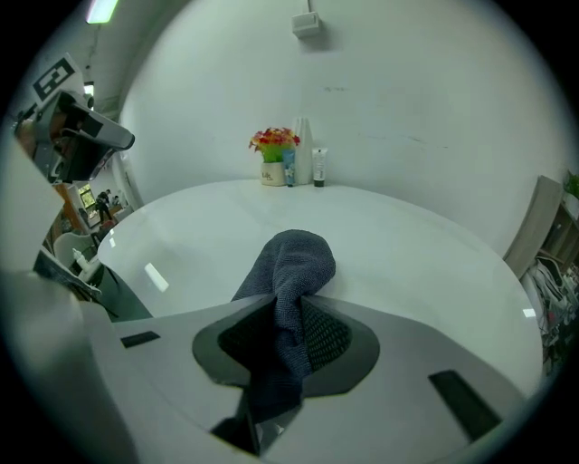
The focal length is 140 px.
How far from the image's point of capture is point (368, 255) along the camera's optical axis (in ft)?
0.556

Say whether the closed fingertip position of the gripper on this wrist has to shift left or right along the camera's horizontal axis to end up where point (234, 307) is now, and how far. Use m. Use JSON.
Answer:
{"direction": "left", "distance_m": 0.029}

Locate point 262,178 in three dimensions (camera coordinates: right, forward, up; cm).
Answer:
(-9.6, 47.1, 18.5)

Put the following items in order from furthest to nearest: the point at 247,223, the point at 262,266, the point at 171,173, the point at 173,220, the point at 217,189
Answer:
the point at 171,173
the point at 217,189
the point at 173,220
the point at 247,223
the point at 262,266

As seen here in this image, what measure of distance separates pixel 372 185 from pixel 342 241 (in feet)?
1.108

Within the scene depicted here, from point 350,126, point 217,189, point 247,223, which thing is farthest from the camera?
point 217,189

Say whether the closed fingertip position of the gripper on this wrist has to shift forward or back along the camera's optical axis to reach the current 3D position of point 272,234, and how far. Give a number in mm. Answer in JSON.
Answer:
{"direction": "forward", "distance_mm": 118}

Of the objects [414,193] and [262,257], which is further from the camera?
[414,193]

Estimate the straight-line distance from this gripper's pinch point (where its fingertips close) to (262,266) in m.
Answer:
0.034

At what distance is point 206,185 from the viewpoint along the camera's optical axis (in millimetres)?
602

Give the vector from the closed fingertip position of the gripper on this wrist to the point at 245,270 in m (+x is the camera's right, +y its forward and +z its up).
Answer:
(-0.047, 0.056, 0.003)

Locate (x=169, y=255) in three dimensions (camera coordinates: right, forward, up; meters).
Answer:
(-0.207, 0.191, -0.043)

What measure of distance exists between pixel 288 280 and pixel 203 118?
887 mm

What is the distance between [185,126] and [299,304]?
3.556 feet

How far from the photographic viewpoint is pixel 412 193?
358 mm

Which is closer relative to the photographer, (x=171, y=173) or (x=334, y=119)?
(x=334, y=119)

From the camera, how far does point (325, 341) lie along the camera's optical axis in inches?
2.71

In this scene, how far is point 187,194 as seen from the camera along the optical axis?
50.4cm

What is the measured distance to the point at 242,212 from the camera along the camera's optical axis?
30.3cm

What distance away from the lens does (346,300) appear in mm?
123

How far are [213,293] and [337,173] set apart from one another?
0.482 metres

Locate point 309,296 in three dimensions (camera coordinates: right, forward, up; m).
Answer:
(0.016, 0.101, -0.052)

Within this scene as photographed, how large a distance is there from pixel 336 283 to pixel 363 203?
0.250 meters

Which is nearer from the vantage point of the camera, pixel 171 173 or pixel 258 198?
pixel 258 198

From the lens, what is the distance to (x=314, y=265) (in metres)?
0.116

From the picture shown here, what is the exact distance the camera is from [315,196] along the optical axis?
0.361 m

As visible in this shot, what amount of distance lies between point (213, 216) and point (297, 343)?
307 mm
